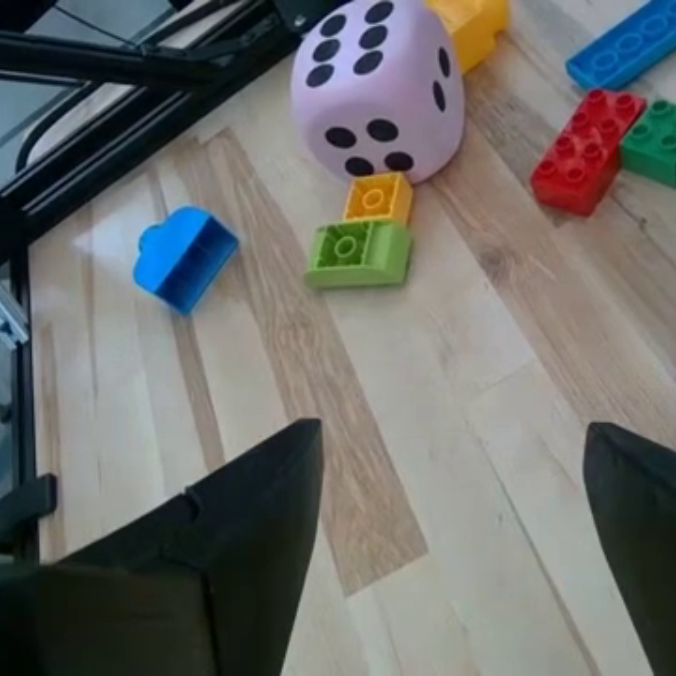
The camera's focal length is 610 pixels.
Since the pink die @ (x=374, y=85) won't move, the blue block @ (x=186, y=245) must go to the right in the image to meet it.
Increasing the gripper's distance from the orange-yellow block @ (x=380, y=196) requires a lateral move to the right.
